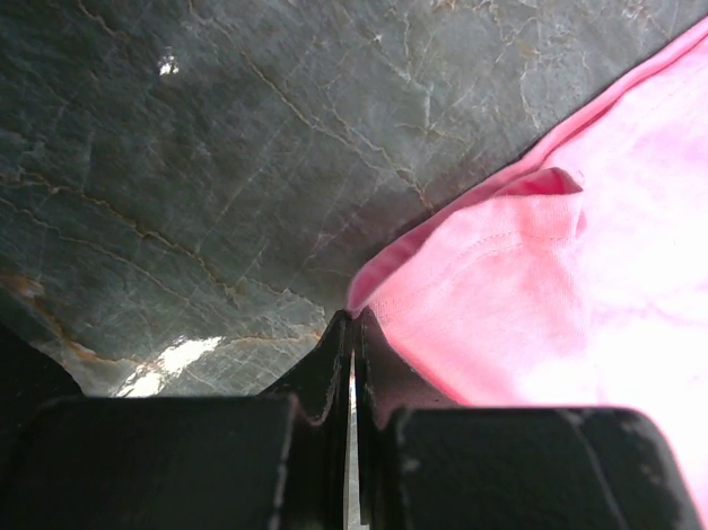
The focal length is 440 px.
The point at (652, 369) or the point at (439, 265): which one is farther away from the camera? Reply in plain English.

As for the point at (652, 369) and the point at (439, 265), the farther away is the point at (652, 369).

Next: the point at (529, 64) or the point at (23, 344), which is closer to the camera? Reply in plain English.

Of the two, the point at (529, 64) and the point at (23, 344), the one nearest the camera is the point at (23, 344).

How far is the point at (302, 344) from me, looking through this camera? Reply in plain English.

From the look of it, the point at (302, 344) is 171 millimetres from the camera.

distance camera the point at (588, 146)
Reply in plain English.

Relative to the camera, the point at (588, 146) sits at a depth of 185 millimetres.

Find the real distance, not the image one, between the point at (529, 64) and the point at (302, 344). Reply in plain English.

The segment joining the point at (529, 64) and the point at (302, 344) has a length of 139 millimetres.

